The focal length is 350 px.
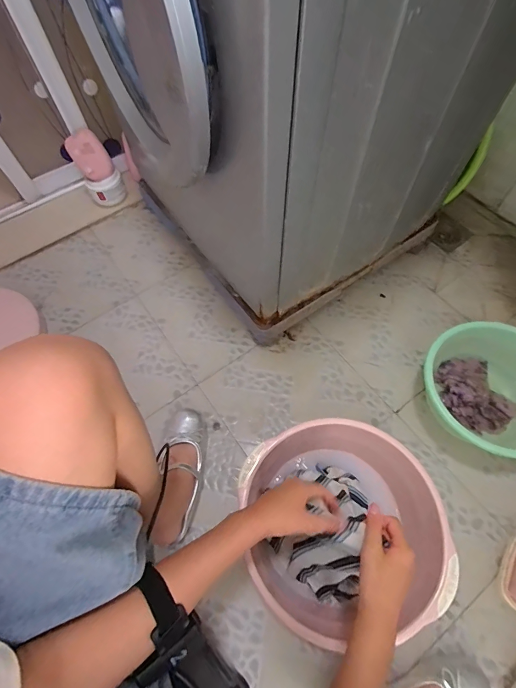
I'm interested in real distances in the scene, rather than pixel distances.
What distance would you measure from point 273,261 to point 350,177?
0.16m

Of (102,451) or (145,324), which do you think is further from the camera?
(145,324)

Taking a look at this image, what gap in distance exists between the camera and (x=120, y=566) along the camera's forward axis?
11.83 inches

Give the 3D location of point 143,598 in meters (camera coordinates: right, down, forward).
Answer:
(-0.108, 0.238, 0.325)

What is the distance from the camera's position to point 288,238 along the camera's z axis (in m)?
0.53

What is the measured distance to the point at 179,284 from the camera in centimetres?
88.8

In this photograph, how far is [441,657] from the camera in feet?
1.81

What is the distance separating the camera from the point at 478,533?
2.055 feet

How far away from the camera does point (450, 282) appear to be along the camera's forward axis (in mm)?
884

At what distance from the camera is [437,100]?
0.48 m

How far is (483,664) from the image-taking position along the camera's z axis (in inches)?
21.55

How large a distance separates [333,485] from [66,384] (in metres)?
0.48

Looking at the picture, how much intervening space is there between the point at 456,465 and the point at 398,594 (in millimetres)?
387

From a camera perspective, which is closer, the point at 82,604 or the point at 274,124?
the point at 82,604

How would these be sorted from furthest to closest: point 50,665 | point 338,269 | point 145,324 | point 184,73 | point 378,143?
point 145,324
point 338,269
point 378,143
point 184,73
point 50,665

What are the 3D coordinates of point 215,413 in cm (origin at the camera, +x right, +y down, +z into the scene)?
(-9.0, 15.0, 74.8)

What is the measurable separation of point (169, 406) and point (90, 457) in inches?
17.69

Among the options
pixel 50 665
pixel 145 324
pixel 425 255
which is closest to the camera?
pixel 50 665

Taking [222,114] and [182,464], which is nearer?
[222,114]

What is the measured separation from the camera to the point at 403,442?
0.70m

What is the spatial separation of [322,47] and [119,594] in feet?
1.72

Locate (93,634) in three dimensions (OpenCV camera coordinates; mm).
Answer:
(-139, 244, 292)

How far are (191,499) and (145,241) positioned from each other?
2.241ft
